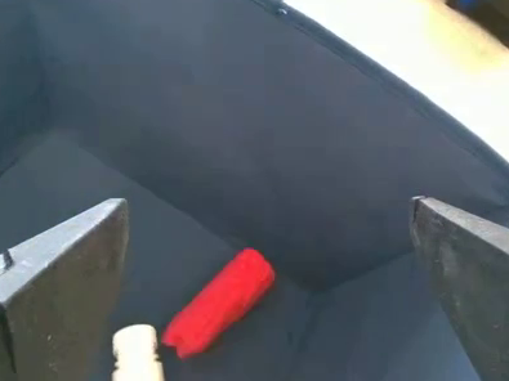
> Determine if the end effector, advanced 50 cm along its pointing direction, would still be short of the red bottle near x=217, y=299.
No
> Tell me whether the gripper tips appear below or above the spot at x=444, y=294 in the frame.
Above
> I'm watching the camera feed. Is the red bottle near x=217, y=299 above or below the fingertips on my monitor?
Below
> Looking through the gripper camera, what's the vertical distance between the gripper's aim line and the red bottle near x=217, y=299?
19.7 cm down
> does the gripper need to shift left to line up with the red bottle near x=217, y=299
Yes
